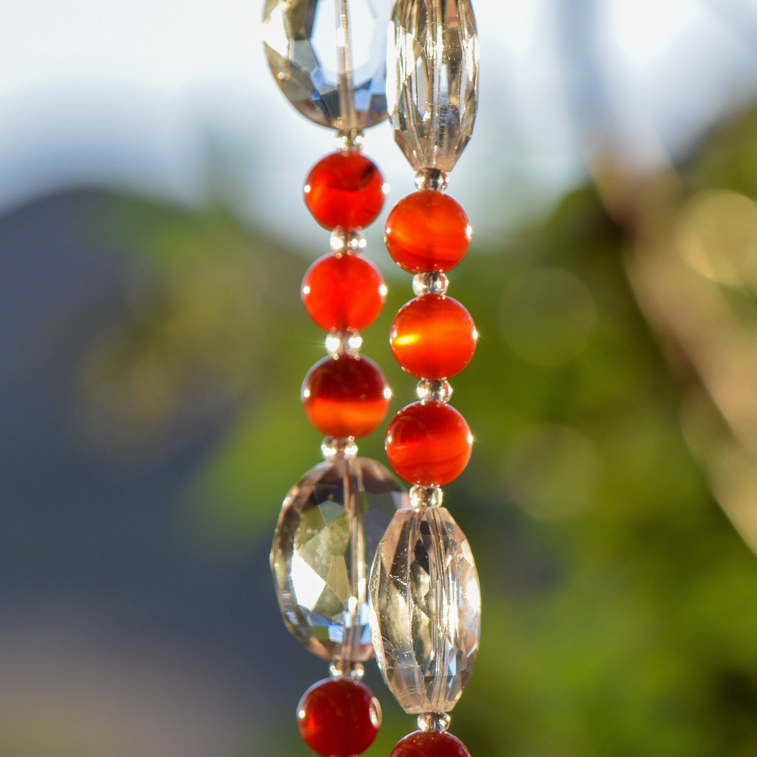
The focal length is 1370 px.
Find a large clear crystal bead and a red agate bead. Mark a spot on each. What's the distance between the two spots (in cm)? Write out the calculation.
Large clear crystal bead: pixel (333, 553), depth ≈ 12.8 cm
Red agate bead: pixel (346, 396), depth ≈ 13.1 cm
Gap in the image plane ≈ 1.5 cm
Depth gap = 13.1 − 12.8 = 0.3 cm
Total distance = √(gap in the image plane² + depth gap²) = √(1.5² + 0.3²) = 1.5 cm
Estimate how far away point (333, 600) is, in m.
0.128
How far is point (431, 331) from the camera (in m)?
0.123
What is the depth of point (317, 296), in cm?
13.3
